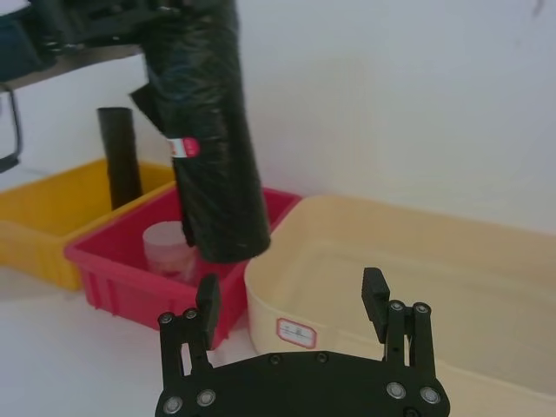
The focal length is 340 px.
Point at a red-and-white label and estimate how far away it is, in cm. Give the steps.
Pixel: (292, 332)
Opposite edges: (277, 327), (316, 340)
Span in pixels = √((316 - 277)² + (340 - 327)²) = 41 px
Actual span ≈ 3.2 cm
Depth = focal length × actual span / span in pixels = 340 × 3.2 / 41 = 26.5 cm
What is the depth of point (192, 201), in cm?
19.0
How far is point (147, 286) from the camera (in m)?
0.292
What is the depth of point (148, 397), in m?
0.276
